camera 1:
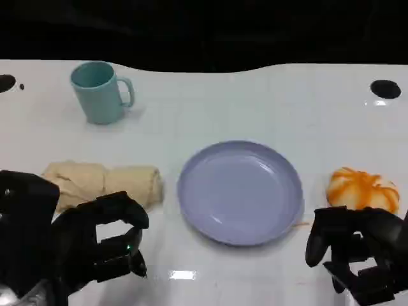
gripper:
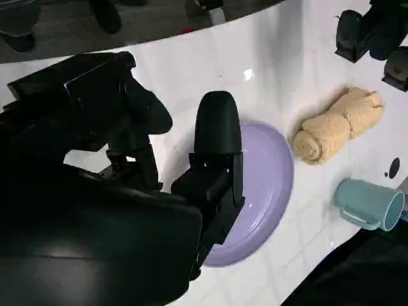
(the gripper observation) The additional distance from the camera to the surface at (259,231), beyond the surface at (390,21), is 15.5 centimeters.
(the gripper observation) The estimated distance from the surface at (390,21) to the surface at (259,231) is 30.8 centimeters.
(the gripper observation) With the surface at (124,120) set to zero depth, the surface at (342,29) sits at 15.8 centimeters.
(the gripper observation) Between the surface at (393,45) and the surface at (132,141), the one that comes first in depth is the surface at (132,141).
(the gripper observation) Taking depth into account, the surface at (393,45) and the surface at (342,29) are 5.1 centimeters apart.
